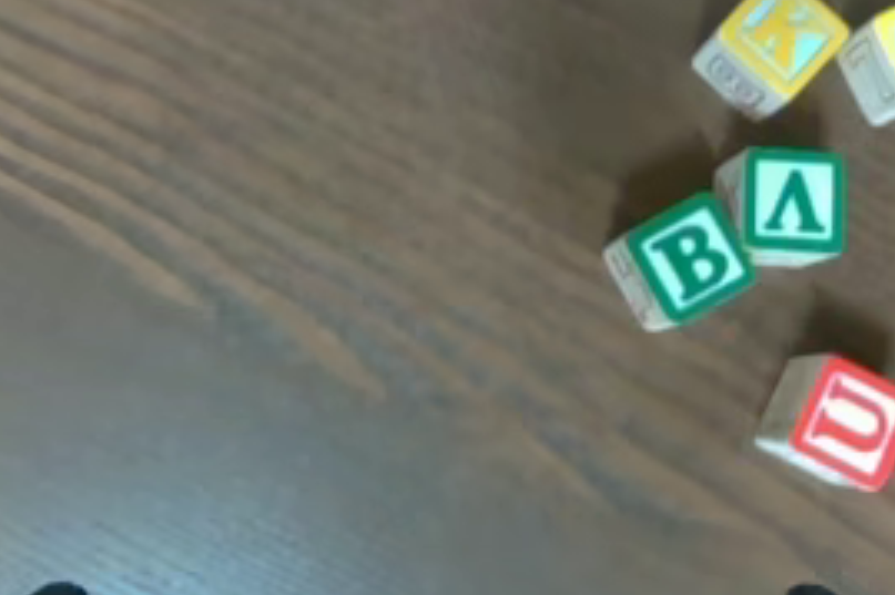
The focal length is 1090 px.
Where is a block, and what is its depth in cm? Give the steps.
Position in the image: (840, 413)
Edges: (812, 475), (864, 370)
Size in pixels = √((864 - 812)² + (475 - 370)²) = 117 px
Physical size ≈ 3.3 cm
Distance from the camera = focal length · physical size / size in pixels = 1090 · 3.3 / 117 = 30.7 cm
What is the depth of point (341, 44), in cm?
34.7
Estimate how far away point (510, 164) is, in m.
0.345
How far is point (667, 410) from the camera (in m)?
0.337
